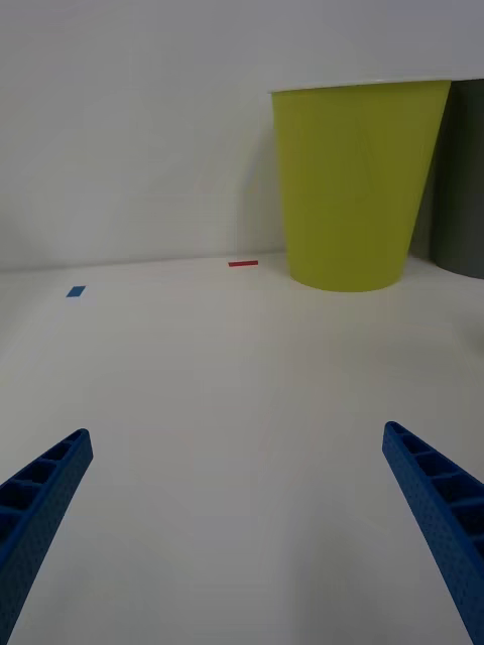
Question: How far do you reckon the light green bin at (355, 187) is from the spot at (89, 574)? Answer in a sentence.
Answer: As the crow flies, the light green bin at (355, 187) to the spot at (89, 574) is 0.422 meters.

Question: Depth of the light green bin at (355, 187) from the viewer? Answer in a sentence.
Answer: From the viewpoint of this photo, the light green bin at (355, 187) is 0.438 meters away.

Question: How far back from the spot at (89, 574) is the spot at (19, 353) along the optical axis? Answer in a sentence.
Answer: The difference in camera distance, the spot at (19, 353) minus the spot at (89, 574), is 0.212 meters.

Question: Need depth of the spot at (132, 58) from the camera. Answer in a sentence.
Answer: Relative to the camera, the spot at (132, 58) sits at a depth of 0.510 meters.

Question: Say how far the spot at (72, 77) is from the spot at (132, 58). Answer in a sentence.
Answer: The spot at (72, 77) and the spot at (132, 58) are 0.085 meters apart.

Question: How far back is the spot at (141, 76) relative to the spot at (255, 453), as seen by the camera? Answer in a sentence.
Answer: The spot at (141, 76) is farther from the camera than the spot at (255, 453) by 0.235 meters.

